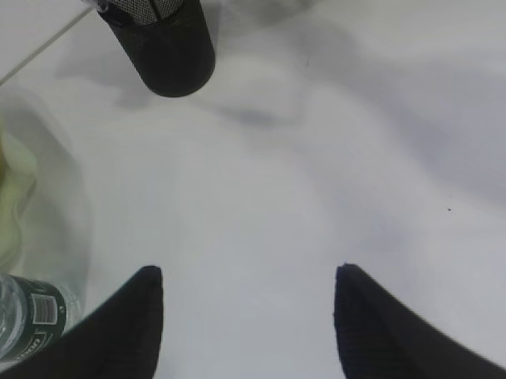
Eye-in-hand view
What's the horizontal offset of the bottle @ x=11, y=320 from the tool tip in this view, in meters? left 0.147
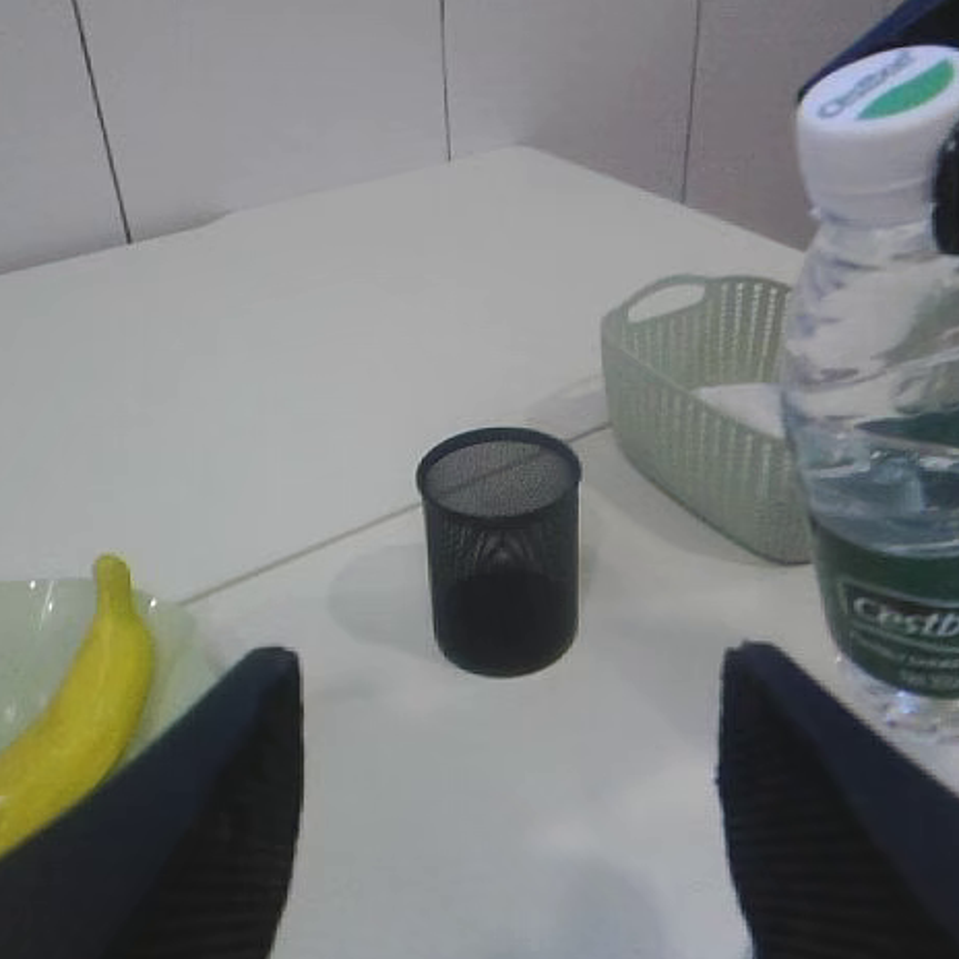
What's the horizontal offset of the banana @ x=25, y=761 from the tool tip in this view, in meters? left 0.206
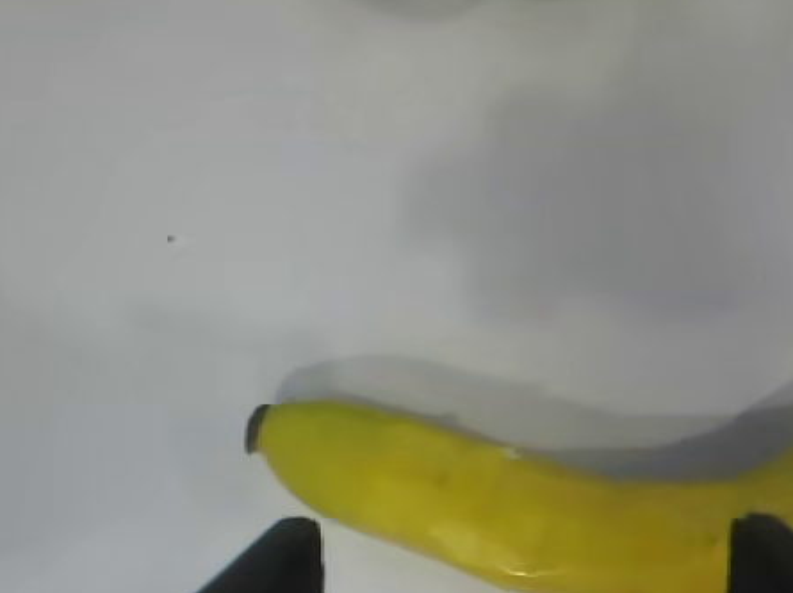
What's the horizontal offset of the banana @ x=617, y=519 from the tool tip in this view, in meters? right 0.024
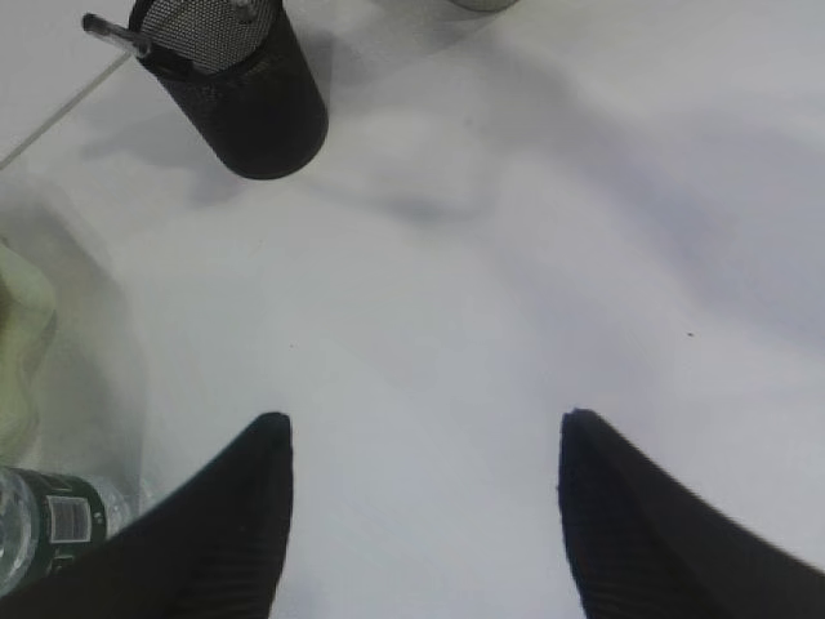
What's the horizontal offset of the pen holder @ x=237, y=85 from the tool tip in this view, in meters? left 0.093
